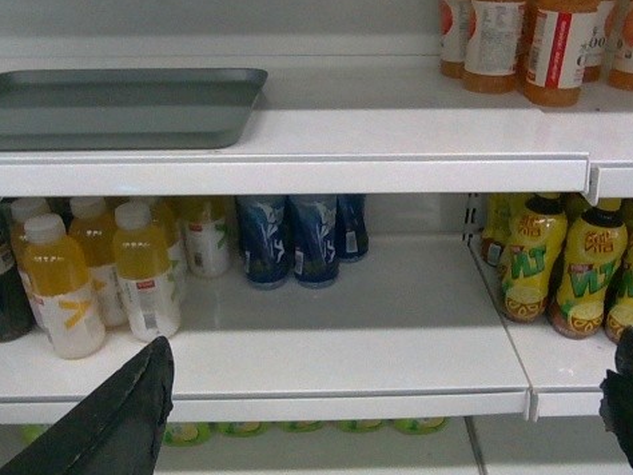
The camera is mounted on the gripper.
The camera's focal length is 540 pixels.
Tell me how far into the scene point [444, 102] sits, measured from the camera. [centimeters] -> 63cm.
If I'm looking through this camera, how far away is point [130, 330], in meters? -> 0.74m.
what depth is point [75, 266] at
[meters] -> 0.65m.
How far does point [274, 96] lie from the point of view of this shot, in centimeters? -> 66cm.
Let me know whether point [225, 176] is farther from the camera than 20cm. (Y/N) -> Y.
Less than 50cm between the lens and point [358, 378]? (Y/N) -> N.
